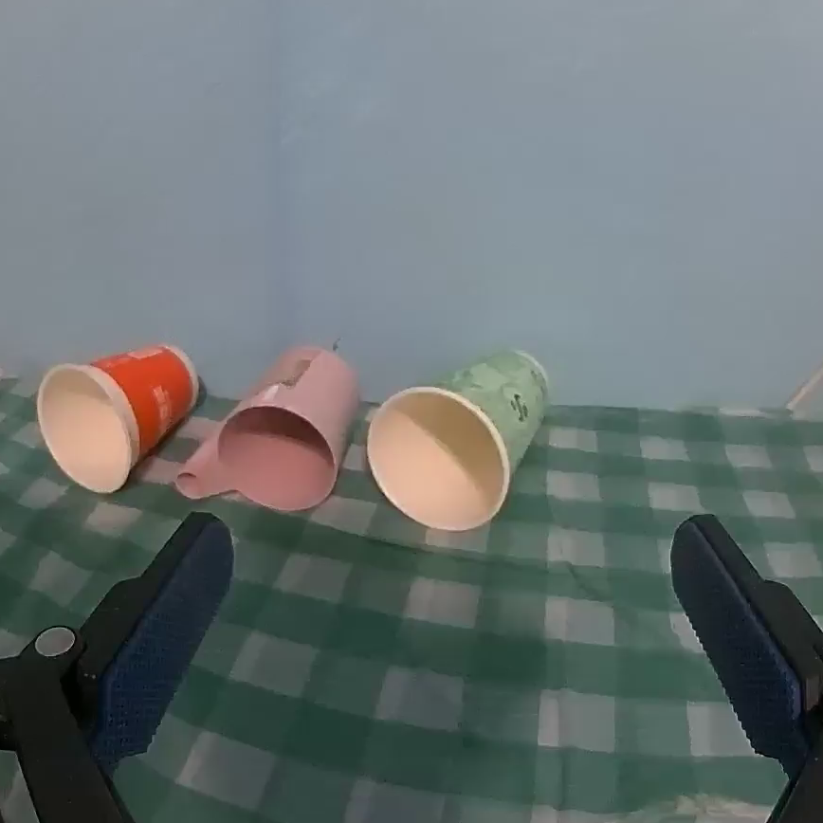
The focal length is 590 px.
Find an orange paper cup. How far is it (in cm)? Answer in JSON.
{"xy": [116, 388], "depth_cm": 31.9}
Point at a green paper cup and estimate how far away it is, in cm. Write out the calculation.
Location: (448, 444)
Edge pixels: (441, 380), (495, 514)
Apparent size = sqrt((495 - 441)^2 + (514 - 380)^2) = 144 px
Actual size: about 8.1 cm
Depth = focal length * actual size / apparent size = 590 * 8.1 / 144 = 33.2 cm
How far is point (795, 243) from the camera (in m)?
0.38
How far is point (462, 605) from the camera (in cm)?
27.6
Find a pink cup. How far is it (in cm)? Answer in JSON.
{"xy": [279, 448], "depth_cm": 35.1}
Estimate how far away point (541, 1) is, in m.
0.33
